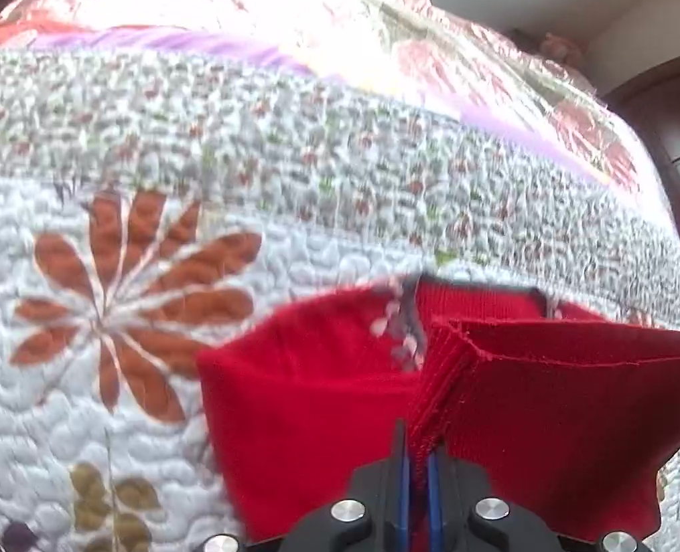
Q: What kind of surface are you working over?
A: A quilted, patterned bed cover
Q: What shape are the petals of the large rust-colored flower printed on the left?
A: They are long and rounded, spreading out from the center.
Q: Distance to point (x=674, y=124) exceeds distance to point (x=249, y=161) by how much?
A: 80.6 cm
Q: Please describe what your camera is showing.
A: A gripper is holding part of a red knitted garment above a light quilted cover with flower prints, with more bedding and a wall behind.
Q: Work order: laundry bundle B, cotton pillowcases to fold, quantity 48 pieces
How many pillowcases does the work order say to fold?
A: The work order says to fold 48 pillowcases.
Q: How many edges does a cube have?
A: A cube has 12 edges.
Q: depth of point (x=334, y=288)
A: 31.3 cm
